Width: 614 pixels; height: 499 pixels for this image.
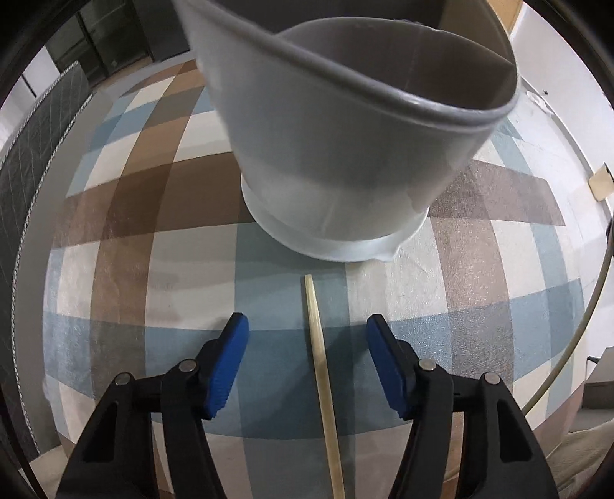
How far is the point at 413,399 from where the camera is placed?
0.202 feet

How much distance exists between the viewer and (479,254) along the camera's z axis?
0.443ft

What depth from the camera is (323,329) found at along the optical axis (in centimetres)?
12.2

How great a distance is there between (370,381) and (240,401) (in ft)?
0.234

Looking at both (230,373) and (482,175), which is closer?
(230,373)

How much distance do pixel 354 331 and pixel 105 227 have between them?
7.99 inches

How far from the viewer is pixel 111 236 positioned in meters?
0.139

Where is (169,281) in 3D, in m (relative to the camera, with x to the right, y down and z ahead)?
(-0.084, 0.012, 0.129)

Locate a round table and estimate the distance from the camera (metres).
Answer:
(479, 326), 0.120 metres

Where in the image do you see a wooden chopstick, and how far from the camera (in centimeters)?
[322,380], 11.1 centimeters

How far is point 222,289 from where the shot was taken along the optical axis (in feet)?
0.420

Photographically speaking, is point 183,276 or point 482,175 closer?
point 183,276

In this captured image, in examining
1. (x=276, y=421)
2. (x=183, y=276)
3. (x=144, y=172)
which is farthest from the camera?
(x=144, y=172)

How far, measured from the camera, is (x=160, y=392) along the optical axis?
62mm

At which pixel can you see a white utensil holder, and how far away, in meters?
(345, 161), 0.051 meters

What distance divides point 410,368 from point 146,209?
18.9 centimetres

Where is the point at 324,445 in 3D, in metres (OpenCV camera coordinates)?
(0.010, 0.101, 0.101)

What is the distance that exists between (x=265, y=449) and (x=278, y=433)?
0.55 inches

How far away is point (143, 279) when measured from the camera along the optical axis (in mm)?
129

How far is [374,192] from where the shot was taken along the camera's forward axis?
0.063 metres
